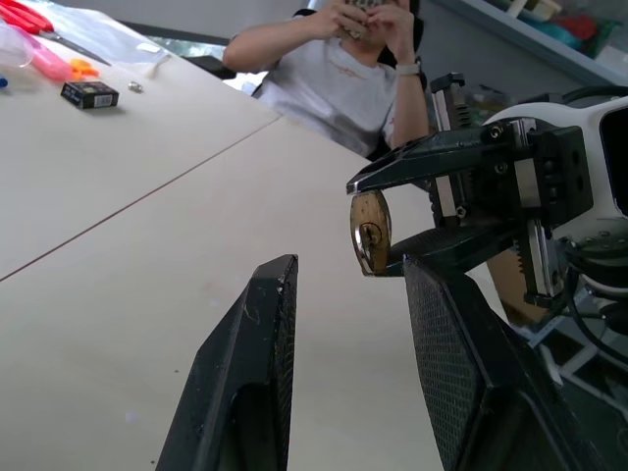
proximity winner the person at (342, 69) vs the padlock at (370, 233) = The padlock
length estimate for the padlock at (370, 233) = 2.5cm
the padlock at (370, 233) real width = 1.2cm
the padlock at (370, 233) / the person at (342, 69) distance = 97.3cm
